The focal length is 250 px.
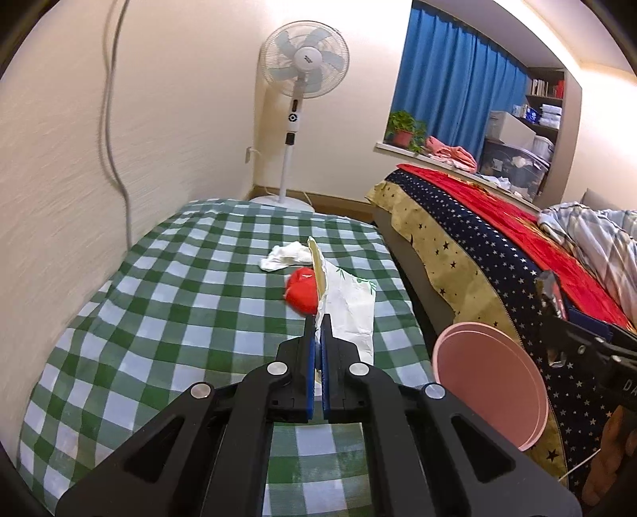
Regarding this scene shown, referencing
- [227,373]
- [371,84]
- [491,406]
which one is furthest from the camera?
[371,84]

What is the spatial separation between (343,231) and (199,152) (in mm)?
453

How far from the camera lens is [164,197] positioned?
44.0cm

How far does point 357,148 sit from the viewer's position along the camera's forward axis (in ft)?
4.78

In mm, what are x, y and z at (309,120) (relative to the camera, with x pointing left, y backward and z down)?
(58, -1330, -854)

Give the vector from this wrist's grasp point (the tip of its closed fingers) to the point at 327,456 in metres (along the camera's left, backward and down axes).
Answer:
(-0.008, -0.033, 0.137)

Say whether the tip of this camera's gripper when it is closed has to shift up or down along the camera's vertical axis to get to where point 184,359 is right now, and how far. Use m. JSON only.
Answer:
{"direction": "down", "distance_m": 0.070}

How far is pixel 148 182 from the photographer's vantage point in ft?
1.18

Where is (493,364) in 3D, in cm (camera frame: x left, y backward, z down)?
(-33.5, -35.1, 19.9)

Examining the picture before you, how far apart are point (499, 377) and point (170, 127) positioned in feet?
2.70

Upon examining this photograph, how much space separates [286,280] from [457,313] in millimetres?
424

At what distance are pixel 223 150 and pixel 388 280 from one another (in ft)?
2.41

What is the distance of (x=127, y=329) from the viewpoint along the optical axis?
0.21 m

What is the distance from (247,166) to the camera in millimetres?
1260

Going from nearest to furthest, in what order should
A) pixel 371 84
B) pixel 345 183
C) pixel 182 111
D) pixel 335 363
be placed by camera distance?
pixel 335 363
pixel 182 111
pixel 371 84
pixel 345 183

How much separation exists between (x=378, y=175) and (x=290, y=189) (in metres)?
0.60

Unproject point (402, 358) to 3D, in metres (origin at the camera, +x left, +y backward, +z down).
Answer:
(-0.101, -0.268, 0.119)

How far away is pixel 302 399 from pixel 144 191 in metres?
0.46

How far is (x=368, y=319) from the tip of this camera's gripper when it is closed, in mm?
58

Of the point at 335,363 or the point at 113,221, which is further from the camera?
the point at 113,221

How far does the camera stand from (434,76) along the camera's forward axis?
1.65 meters

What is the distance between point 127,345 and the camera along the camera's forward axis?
7.74 inches

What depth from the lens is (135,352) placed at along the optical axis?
7.72 inches

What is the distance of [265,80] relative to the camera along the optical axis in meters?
1.11

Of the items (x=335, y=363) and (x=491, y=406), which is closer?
(x=335, y=363)

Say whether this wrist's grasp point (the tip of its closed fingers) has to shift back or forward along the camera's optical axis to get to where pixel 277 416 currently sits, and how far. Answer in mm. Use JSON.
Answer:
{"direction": "back", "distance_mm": 67}

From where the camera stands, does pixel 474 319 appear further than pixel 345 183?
No
